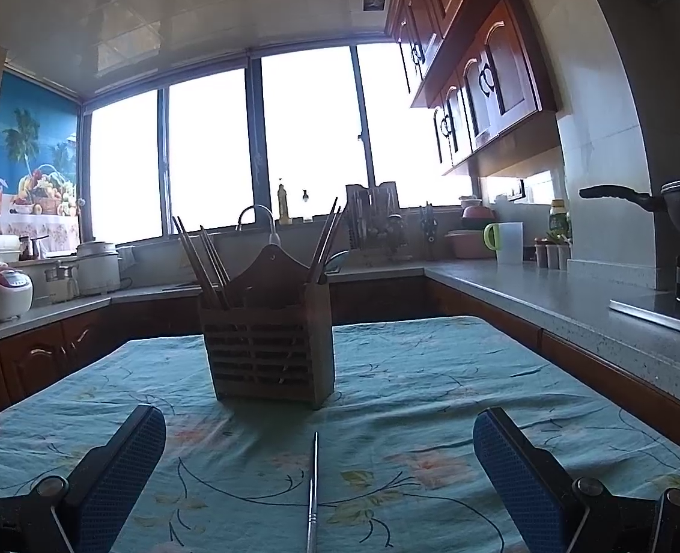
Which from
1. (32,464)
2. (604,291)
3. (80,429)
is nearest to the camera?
(32,464)

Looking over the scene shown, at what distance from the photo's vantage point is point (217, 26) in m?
1.737

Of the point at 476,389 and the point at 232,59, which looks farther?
the point at 232,59

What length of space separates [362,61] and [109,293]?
6.878ft

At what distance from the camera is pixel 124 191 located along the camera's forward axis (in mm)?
2178

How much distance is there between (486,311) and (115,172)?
8.127 ft

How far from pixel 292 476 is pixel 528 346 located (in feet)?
1.584

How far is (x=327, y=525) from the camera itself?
199 mm

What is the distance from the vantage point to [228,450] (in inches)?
11.83

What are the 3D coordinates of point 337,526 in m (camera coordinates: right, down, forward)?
(0.001, 0.159, 0.197)

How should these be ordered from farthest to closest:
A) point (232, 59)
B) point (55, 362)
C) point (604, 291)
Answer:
point (232, 59) > point (55, 362) > point (604, 291)

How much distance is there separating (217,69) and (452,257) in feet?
6.217

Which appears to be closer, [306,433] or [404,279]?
[306,433]

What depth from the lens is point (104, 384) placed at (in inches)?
18.67

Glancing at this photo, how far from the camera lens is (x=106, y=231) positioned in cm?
219.7

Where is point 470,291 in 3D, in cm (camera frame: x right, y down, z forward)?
(32.2, 3.3, 87.3)

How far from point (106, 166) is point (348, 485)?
2.711 m

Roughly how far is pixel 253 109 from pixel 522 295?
2.049m

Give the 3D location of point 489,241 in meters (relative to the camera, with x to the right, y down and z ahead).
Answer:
(0.567, -0.136, 1.325)

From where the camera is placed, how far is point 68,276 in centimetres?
159.0

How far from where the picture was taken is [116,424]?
0.348 metres

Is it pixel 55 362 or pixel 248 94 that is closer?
pixel 55 362

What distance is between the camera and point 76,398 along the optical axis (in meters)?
0.412
